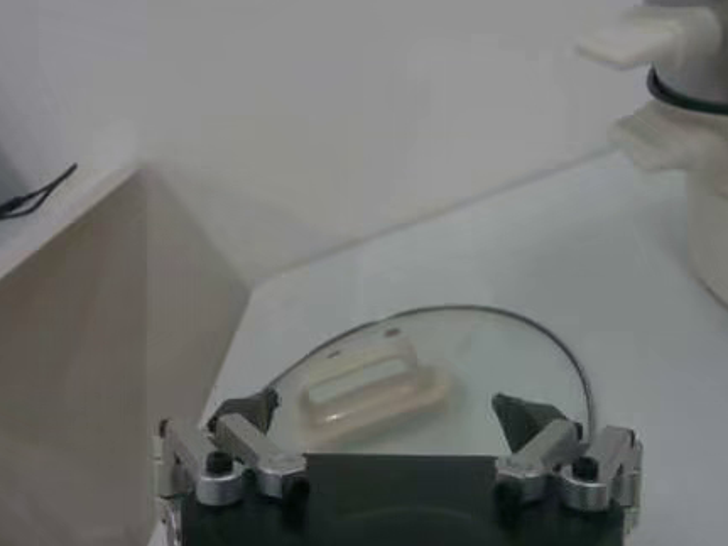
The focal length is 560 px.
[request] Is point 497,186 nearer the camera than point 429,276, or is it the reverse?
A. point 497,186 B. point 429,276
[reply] B.
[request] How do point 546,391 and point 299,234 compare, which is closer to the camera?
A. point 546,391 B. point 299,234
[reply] A.
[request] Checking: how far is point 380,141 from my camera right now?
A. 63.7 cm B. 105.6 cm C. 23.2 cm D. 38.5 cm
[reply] A.
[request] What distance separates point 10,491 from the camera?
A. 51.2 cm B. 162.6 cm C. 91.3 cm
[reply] C.
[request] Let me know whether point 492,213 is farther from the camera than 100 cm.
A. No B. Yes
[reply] A.
